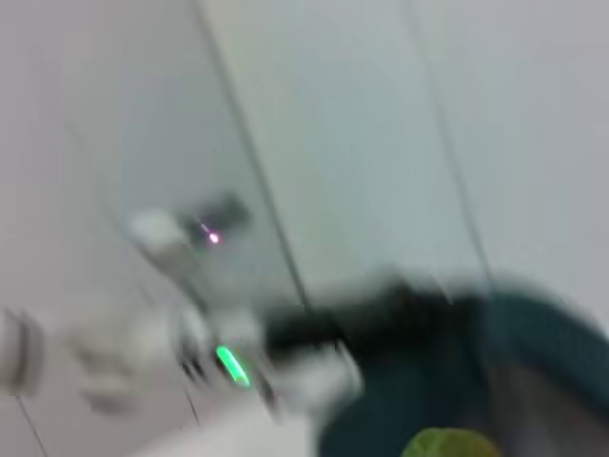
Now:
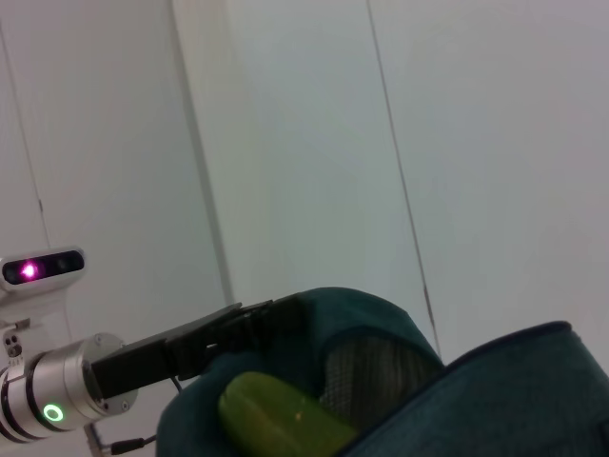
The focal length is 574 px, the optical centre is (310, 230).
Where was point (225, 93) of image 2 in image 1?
[246, 14]
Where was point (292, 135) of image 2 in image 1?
[323, 64]
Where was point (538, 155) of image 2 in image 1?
[581, 106]
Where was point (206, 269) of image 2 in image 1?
[248, 186]
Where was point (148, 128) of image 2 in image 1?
[172, 50]
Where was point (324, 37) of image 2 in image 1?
out of view
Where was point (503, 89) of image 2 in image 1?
[545, 38]
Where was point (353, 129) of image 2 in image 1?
[387, 63]
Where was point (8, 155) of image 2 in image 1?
[41, 97]
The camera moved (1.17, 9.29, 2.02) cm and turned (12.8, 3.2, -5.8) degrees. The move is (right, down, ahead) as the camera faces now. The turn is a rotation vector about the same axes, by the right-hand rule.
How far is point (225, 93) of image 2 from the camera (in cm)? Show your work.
Same point in image 1: (246, 14)
Lens distortion: small
Without the rotation = (246, 14) rotated by (-12.8, -3.2, 5.8) degrees = (233, 144)
Shift in y = 144 - 93 = 51 px
Pixels from centre = 144 - 230 = -86 px
Depth = (focal length · move down - pixels from centre · move ahead) / shift = (574 · 9.29 - (-86) · 2.02) / 51 = (5332.46 - (-173.72)) / 51 = 5506.18 / 51 = 108.0 cm
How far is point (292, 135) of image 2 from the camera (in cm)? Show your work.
Same point in image 1: (323, 64)
Lens distortion: small
Without the rotation = (323, 64) rotated by (-12.8, -3.2, 5.8) degrees = (301, 197)
Shift in y = 197 - 135 = 62 px
Pixels from centre = 197 - 230 = -33 px
Depth = (focal length · move down - pixels from centre · move ahead) / shift = (574 · 9.29 - (-33) · 2.02) / 62 = (5332.46 - (-66.66)) / 62 = 5399.12 / 62 = 87.1 cm
